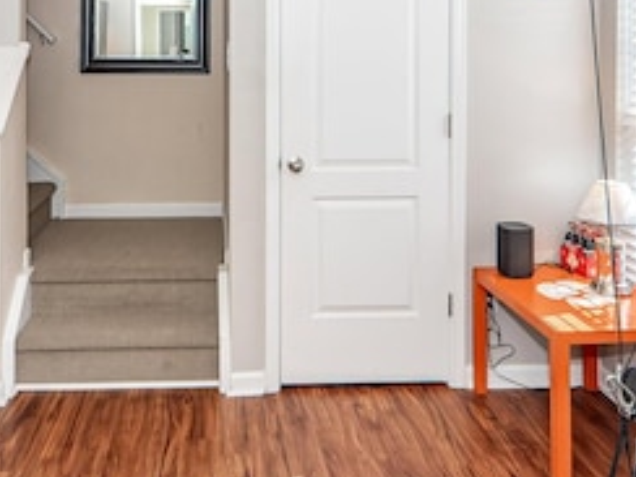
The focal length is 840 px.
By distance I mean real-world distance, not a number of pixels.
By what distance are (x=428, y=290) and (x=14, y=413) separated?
174 centimetres

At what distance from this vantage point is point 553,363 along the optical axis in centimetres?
282

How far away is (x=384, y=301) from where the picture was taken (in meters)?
3.61

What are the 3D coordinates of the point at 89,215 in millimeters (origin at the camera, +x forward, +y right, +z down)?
(4988, -1378, -148)

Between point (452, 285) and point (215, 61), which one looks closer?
point (452, 285)

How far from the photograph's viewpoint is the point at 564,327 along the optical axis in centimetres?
284

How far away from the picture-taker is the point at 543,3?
3.49 meters

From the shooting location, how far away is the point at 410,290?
3611 millimetres

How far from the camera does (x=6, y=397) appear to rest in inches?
134

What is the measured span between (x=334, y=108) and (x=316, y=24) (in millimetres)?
350

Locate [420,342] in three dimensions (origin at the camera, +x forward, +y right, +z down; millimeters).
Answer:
(3645, 422, 425)

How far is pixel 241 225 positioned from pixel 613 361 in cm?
162

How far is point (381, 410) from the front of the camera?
11.2 ft

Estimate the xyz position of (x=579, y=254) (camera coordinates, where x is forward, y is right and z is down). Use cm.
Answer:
(342, 102, 5)

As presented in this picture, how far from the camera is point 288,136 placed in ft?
11.3

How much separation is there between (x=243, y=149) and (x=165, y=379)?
1.04m

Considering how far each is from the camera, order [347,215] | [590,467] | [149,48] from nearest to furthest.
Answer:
1. [590,467]
2. [347,215]
3. [149,48]

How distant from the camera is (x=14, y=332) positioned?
3.52 metres

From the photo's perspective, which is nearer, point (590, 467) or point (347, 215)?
point (590, 467)

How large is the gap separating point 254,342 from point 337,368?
14.5 inches

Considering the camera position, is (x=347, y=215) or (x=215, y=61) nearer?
(x=347, y=215)

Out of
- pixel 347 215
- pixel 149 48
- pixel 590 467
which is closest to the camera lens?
pixel 590 467

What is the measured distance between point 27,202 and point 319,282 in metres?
1.64
